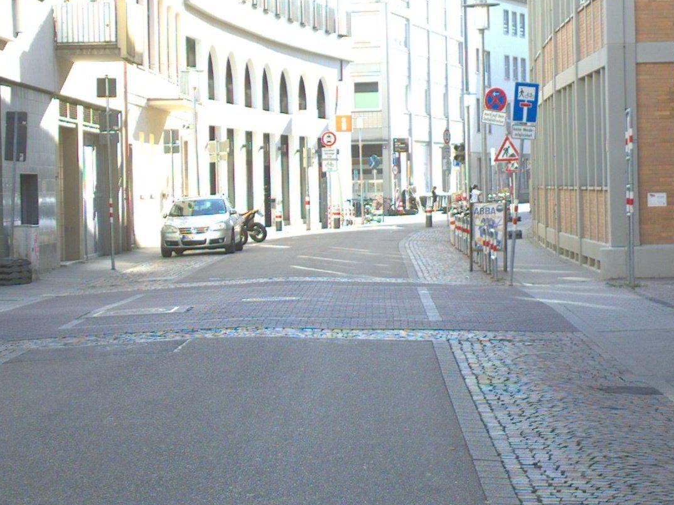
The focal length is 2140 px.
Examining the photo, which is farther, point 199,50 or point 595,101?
point 199,50

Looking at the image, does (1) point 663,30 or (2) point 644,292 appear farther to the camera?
(1) point 663,30

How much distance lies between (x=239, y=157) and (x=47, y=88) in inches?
1065

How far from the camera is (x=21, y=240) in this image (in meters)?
37.8

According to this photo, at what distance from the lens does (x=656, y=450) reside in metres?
12.8

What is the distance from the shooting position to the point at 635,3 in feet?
111

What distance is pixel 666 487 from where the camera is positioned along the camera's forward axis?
11.1 metres

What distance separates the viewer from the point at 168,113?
2358 inches

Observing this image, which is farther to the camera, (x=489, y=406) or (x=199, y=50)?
(x=199, y=50)

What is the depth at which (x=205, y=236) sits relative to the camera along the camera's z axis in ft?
168

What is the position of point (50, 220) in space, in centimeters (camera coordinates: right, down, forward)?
(-555, -61, 4154)

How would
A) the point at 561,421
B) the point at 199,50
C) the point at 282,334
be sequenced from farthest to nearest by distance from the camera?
the point at 199,50
the point at 282,334
the point at 561,421

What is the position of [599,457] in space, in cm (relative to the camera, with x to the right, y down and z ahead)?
(153, 118, 1246)

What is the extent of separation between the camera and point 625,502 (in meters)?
10.6

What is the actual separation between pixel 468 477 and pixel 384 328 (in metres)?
11.6

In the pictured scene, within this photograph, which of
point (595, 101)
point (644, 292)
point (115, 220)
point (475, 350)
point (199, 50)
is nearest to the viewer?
point (475, 350)

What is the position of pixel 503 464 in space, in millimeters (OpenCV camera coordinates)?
(932, 1179, 12020)

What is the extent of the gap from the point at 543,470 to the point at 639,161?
2273 cm

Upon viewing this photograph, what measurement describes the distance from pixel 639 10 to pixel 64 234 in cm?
1351

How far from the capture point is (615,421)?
14375 millimetres

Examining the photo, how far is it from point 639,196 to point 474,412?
1972 cm

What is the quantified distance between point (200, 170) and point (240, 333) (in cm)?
4653

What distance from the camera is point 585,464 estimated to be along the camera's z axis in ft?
39.8
